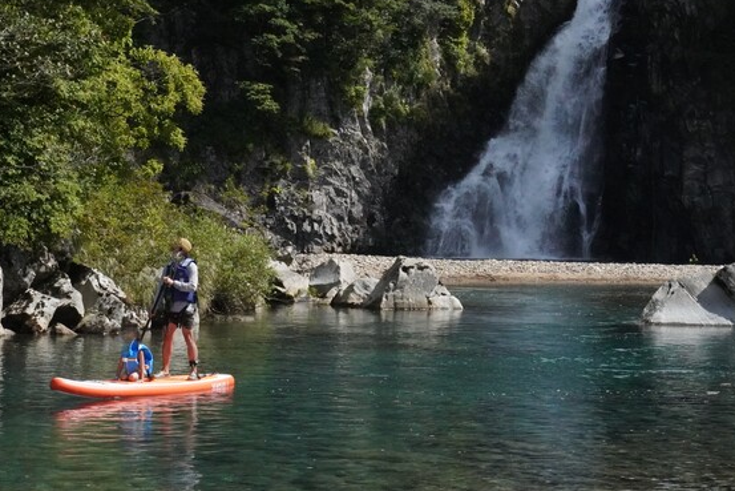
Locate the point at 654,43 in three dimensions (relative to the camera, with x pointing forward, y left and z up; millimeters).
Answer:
(70767, -15992, 11252)

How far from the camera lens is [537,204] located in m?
69.2

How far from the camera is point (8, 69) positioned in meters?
29.1

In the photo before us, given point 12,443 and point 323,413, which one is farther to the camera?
point 323,413

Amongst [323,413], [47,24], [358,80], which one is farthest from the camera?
[358,80]

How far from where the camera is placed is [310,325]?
1333 inches

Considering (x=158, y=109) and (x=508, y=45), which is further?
(x=508, y=45)

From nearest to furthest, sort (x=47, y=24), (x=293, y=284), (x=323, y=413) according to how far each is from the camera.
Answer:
(x=323, y=413), (x=47, y=24), (x=293, y=284)

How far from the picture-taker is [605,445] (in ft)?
54.7

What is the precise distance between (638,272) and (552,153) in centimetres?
1306

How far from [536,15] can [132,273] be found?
4602 cm

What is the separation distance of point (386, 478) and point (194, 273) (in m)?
7.57

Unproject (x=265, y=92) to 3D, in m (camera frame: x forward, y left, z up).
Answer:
(63.21, 5.07, 7.58)

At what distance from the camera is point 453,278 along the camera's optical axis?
183 ft

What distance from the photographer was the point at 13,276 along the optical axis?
101 feet

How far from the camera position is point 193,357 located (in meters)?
21.2

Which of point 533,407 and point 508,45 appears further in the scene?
point 508,45

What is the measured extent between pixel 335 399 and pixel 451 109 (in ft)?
171

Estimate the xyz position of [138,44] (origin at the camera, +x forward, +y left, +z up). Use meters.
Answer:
(62.25, 11.14, 9.78)

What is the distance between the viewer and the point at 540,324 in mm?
34820

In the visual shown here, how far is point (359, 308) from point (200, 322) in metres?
7.91

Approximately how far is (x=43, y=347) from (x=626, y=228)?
46.9 meters

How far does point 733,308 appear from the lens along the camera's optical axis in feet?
115
